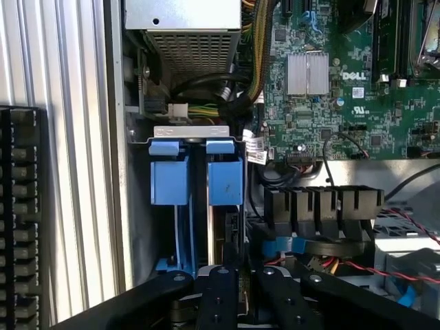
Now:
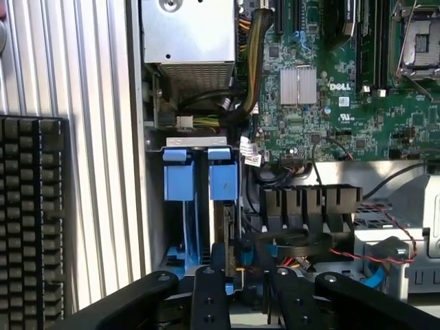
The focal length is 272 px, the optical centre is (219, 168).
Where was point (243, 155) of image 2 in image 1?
[246, 151]
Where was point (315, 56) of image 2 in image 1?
[326, 40]
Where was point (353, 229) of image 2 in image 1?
[374, 237]
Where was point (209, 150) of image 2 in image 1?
[207, 142]
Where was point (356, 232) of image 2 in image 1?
[377, 241]
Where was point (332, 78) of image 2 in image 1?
[345, 66]
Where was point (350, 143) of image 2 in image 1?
[365, 139]
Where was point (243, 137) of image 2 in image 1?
[246, 131]
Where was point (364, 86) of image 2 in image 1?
[382, 75]
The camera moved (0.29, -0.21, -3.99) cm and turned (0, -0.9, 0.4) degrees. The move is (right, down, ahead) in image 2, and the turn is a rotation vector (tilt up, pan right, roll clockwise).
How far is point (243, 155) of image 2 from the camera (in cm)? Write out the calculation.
Match in image 1: (246, 151)
Lens distortion: small
Without the rotation = (246, 151) rotated by (0, 0.9, -0.4) degrees = (250, 151)
Parallax in x = 250 - 243 = 7 px, too small to triangulate
Depth by eye ~ 28.1 cm
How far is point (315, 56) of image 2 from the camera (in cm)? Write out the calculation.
Match in image 1: (326, 40)
Lens distortion: small
Without the rotation = (326, 40) rotated by (0, 0.9, -0.4) degrees = (330, 38)
Parallax in y = 38 - 56 = -18 px
Pixels from centre = 38 - 168 = -130 px
Depth = (focal length * move down - pixels from centre * move ahead) / parallax = (272 * (-0.21) - (-130) * (-3.99)) / (-18) = (-57.12 - 518.7) / (-18) = -575.82 / (-18) = 32.0 cm
